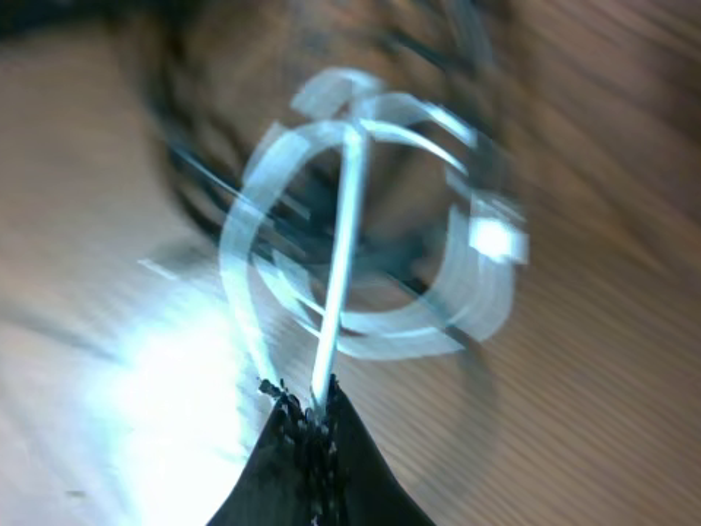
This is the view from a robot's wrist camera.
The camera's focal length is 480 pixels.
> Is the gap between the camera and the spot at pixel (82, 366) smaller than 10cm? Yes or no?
No
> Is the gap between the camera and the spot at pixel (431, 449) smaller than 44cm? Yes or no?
Yes
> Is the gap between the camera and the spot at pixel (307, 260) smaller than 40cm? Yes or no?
Yes
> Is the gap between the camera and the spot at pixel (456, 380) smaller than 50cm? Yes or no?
Yes
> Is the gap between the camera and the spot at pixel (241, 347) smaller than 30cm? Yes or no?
Yes
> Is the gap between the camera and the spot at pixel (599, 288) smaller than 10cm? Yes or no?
No
